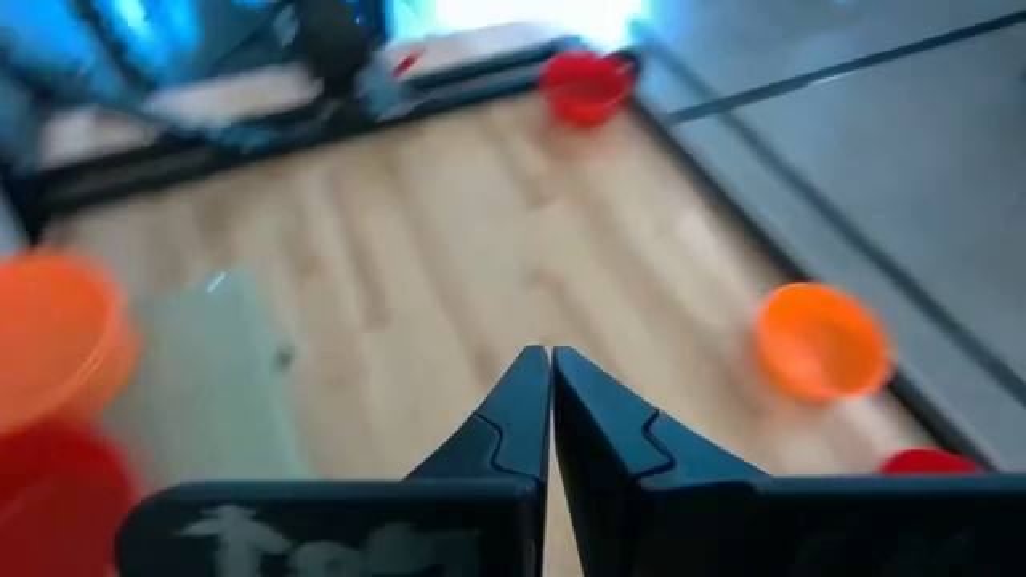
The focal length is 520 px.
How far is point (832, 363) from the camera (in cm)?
51.4
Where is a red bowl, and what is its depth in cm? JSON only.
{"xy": [585, 82], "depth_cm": 73.6}
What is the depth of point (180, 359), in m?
0.35
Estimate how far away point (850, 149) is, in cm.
203.5
